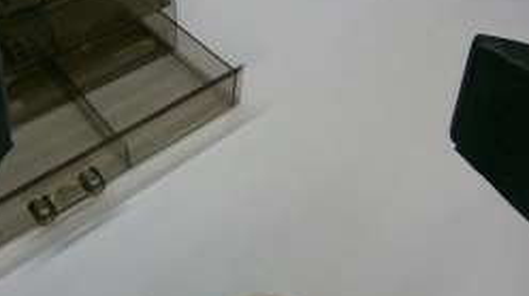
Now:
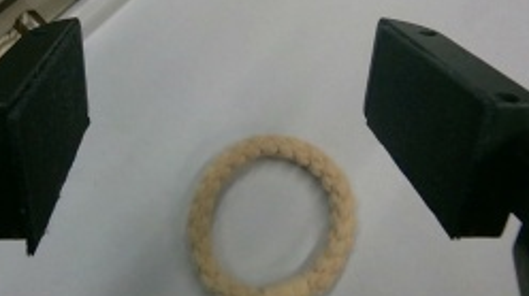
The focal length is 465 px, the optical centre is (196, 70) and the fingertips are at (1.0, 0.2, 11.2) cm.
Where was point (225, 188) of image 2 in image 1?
out of view
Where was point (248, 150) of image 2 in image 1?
out of view
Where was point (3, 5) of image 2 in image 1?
[73, 160]
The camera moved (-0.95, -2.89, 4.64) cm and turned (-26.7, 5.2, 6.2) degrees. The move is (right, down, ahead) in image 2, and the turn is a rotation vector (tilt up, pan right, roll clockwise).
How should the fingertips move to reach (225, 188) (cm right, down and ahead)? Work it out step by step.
Match in image 1: out of view, so can't triangulate
Depth ≈ 16.4 cm
Right of the camera = (x − centre x) × depth / focal length = (225 − 196) × 16.4 / 465 = 1.0 cm
Down from the camera = (y − centre y) × depth / focal length = (188 − 70) × 16.4 / 465 = 4.2 cm
Offset = (right, down, depth) − fingertips = (1.0, 4.2, 16.4) − (1.0, 0.2, 11.2) = (0.0, 4.0, 5.2) cm
Would the fingertips close on that exact spot? no
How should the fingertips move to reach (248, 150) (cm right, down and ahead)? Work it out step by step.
Match in image 1: out of view, so can't triangulate
Depth ≈ 16.5 cm
Right of the camera = (x − centre x) × depth / focal length = (248 − 196) × 16.5 / 465 = 1.8 cm
Down from the camera = (y − centre y) × depth / focal length = (150 − 70) × 16.5 / 465 = 2.8 cm
Offset = (right, down, depth) − fingertips = (1.8, 2.8, 16.5) − (1.0, 0.2, 11.2) = (0.8, 2.6, 5.3) cm
Would the fingertips close on that exact spot? no
